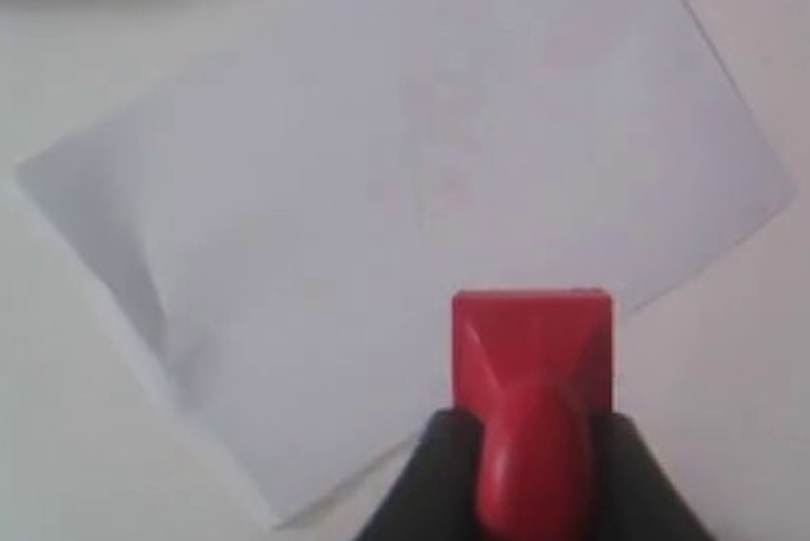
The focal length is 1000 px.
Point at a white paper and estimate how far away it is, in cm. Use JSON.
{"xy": [414, 173], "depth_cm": 24.2}
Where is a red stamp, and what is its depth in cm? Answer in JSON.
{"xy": [533, 357], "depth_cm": 11.3}
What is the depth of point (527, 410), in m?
0.103
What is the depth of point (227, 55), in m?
0.239
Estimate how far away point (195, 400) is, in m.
0.238
